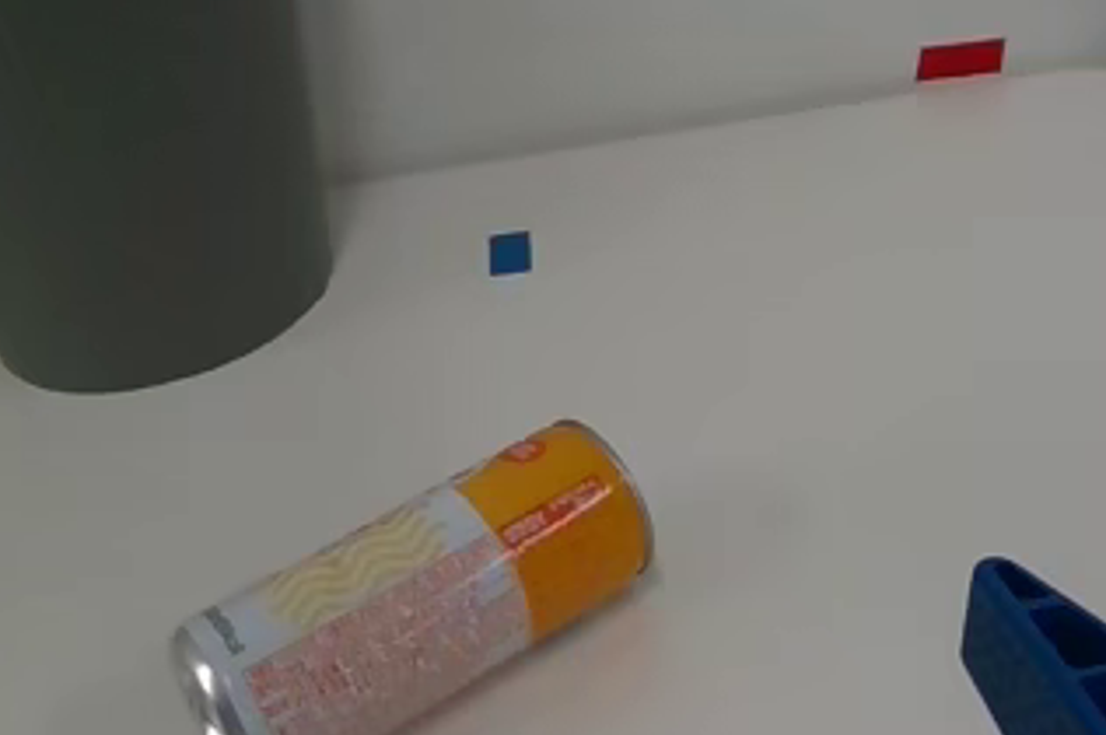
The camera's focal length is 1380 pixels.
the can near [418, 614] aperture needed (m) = 0.05
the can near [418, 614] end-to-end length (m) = 0.13
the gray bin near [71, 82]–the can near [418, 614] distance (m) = 0.24
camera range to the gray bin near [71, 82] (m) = 0.50
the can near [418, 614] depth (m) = 0.36
